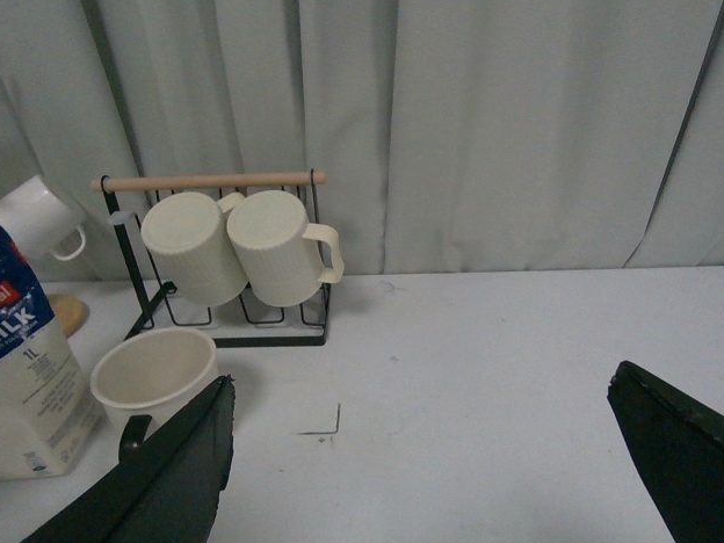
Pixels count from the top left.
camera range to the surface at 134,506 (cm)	6
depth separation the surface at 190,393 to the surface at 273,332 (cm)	19
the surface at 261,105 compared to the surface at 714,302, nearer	surface at 261,105
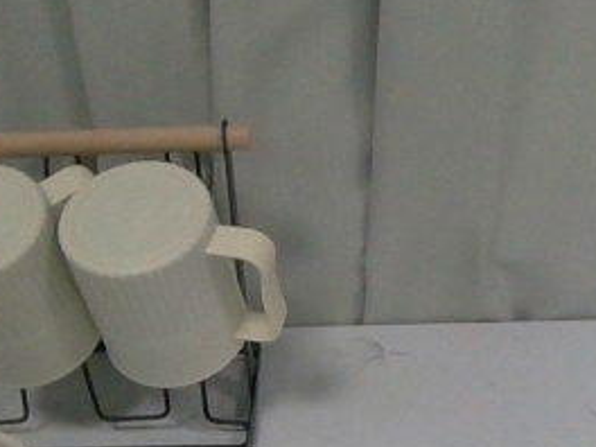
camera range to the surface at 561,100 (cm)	54
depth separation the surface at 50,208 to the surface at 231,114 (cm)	9
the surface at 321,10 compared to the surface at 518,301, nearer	surface at 321,10
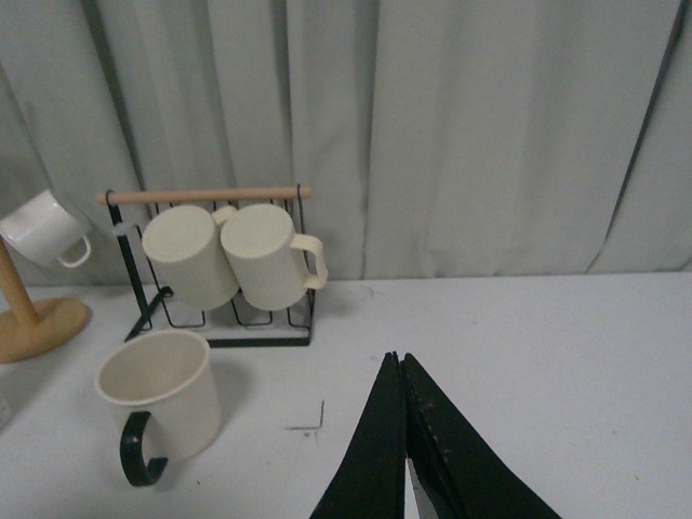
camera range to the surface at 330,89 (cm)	47
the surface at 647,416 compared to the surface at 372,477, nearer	surface at 372,477
